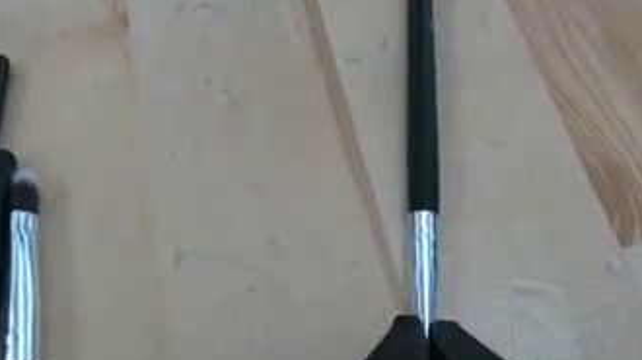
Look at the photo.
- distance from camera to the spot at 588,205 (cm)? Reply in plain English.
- The camera is separated from the spot at 588,205 by 10.0 cm.
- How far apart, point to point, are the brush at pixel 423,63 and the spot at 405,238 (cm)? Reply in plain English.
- The brush at pixel 423,63 and the spot at 405,238 are 3.3 cm apart.
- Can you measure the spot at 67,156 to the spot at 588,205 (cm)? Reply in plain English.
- The distance from the spot at 67,156 to the spot at 588,205 is 8.6 cm.
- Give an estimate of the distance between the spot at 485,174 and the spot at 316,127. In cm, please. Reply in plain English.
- The Euclidean distance from the spot at 485,174 to the spot at 316,127 measures 2.9 cm.
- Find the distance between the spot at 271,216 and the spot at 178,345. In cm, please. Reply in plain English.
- The direct distance between the spot at 271,216 and the spot at 178,345 works out to 2.4 cm.
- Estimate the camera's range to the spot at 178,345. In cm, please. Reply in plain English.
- From where the picture was taken, the spot at 178,345 is about 9.4 cm away.
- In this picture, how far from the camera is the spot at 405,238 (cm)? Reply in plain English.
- Measured from the camera, the spot at 405,238 is 9.7 cm away.
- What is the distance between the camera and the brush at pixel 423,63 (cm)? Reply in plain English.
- The brush at pixel 423,63 appears at a camera distance of 11.3 cm.
